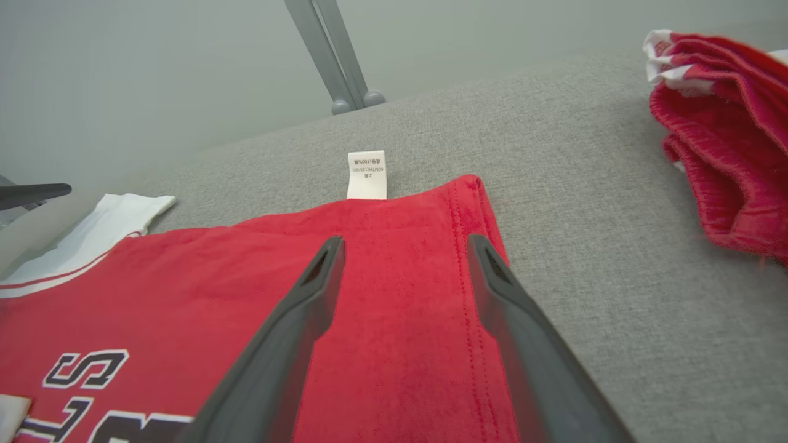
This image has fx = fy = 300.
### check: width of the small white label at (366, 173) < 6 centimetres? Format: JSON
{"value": true}

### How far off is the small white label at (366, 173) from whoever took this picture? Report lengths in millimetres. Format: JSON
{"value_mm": 196}

